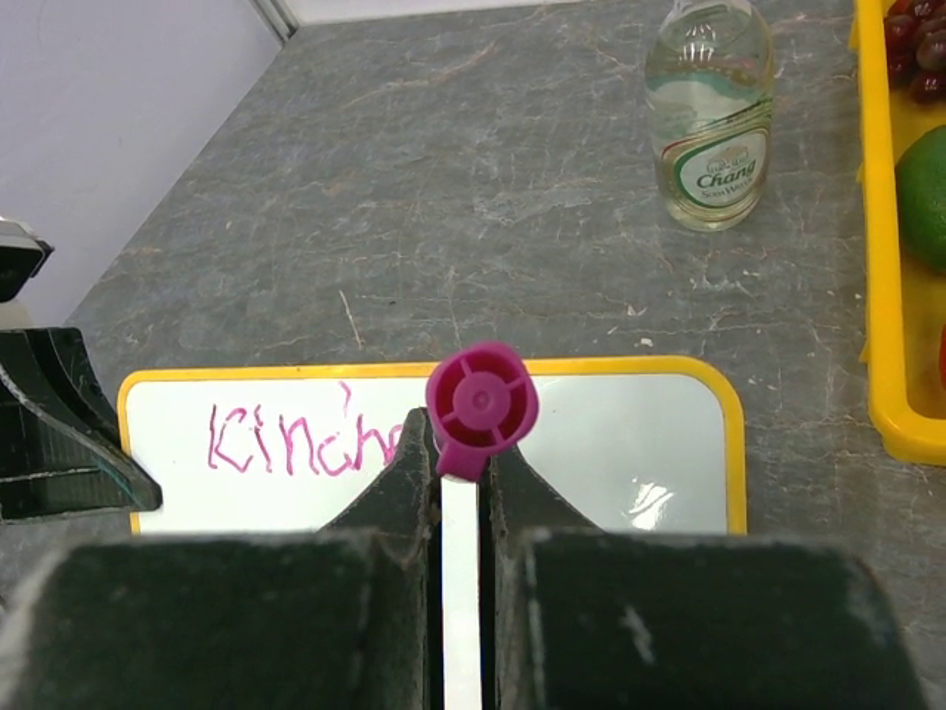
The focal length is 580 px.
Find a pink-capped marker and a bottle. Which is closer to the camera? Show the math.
Pink-capped marker: pixel (481, 391), depth ≈ 9.7 cm
Bottle: pixel (707, 74), depth ≈ 28.8 cm
Comparison: 9.7 < 28.8
Closer: pink-capped marker
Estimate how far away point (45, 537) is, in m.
0.467
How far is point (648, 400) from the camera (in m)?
0.192
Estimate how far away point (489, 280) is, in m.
0.429
